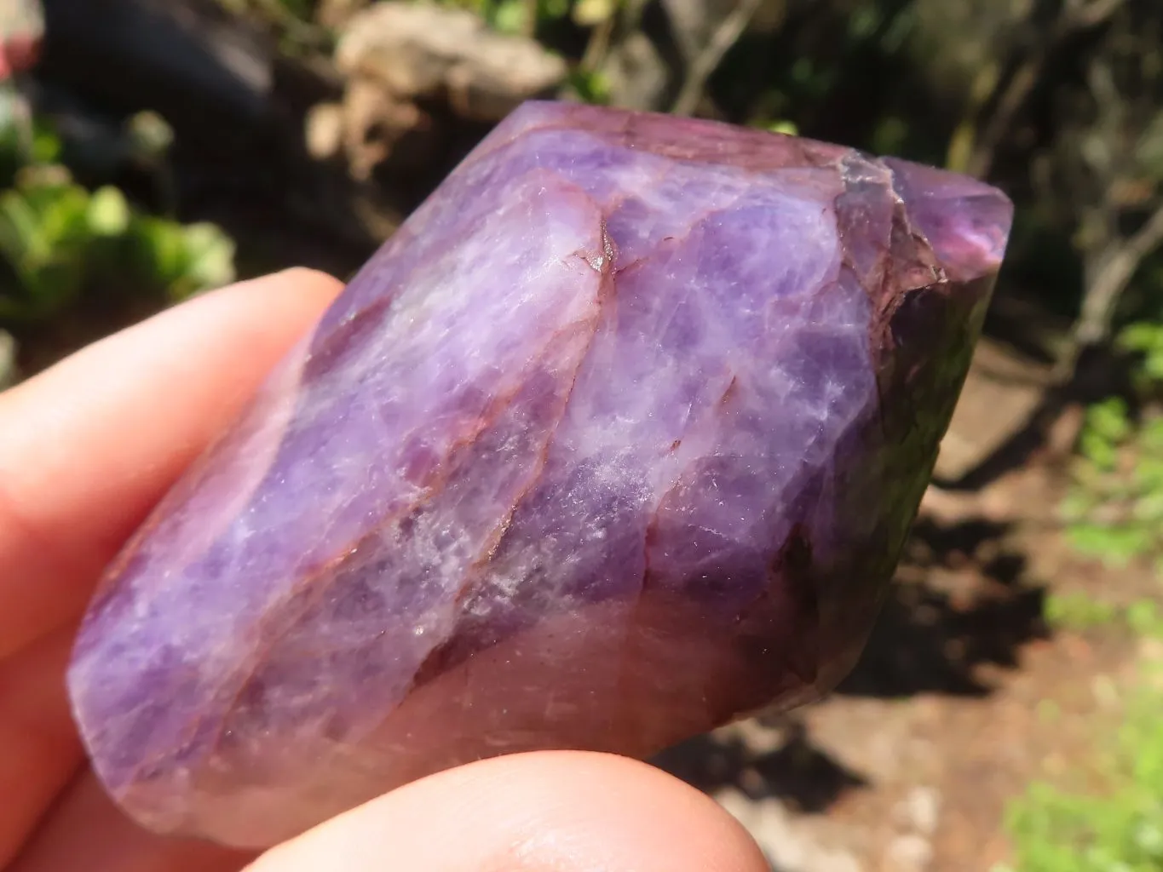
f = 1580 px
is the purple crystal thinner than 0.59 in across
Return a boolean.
false

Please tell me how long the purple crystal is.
around 2.4 in

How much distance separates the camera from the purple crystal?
The camera is 3.6 in from the purple crystal.

